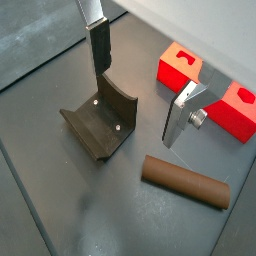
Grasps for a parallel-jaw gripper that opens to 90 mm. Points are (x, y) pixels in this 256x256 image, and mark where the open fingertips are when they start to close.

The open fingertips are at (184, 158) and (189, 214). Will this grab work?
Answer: Yes

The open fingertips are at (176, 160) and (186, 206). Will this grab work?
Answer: Yes

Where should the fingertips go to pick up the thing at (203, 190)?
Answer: [[180, 201], [183, 165]]

